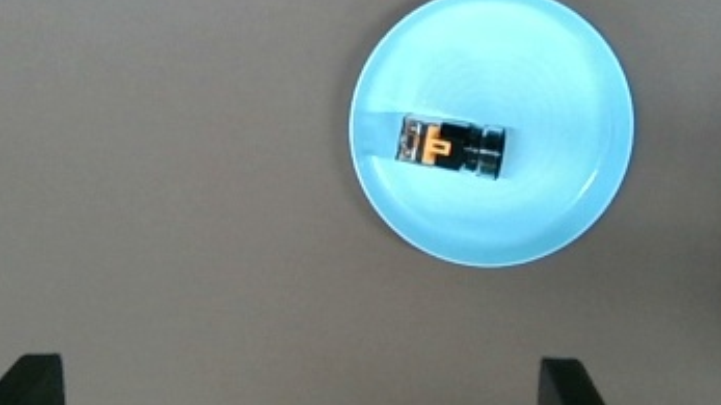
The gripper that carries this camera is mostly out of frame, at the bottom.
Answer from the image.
[request] How far does the TCP still need to travel forward to reach the level of the plate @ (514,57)? I need it in inches. Just the number.
[reply] 15.0
[request] the switch less than 20 inches from the end effector fingertips
(Y/N)
[reply] Y
[request] quick one: wrist camera frame, up or down for the fingers to point at the plate
[reply] up
